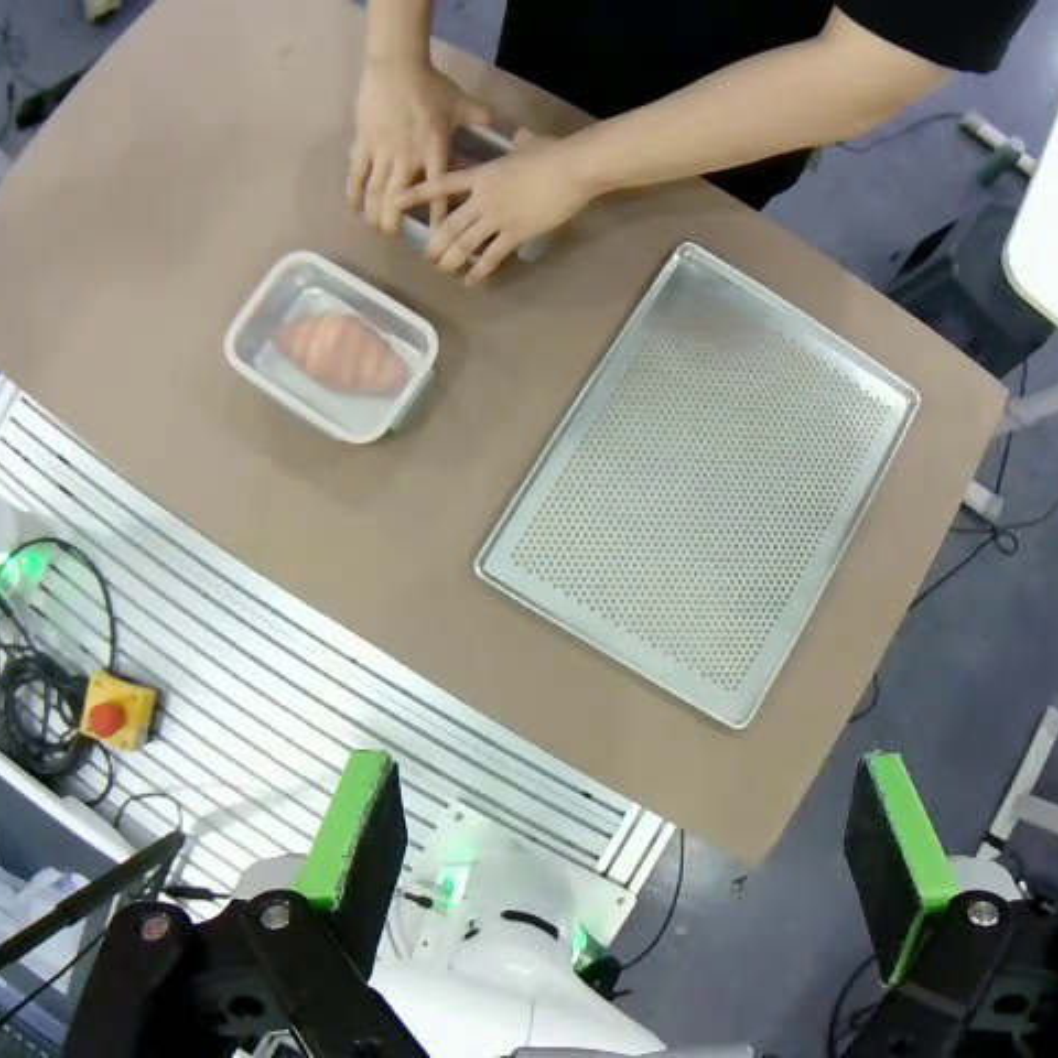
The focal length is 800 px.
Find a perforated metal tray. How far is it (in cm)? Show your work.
Position in the image: (679, 523)
Endpoints: (604, 654), (810, 320)
Span in the image = sqrt((810 - 604)**2 + (654 - 320)**2) = 392 px
Real span ~ 40.6 cm
Depth = focal length * real span / span in the image = 800 * 40.6 / 392 = 82.9 cm
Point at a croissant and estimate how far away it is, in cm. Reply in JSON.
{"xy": [331, 347], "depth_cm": 70.4}
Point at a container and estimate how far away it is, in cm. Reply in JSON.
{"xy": [303, 287], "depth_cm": 73.1}
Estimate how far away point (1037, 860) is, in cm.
173.0
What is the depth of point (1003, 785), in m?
1.728
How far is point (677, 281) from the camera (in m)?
0.796
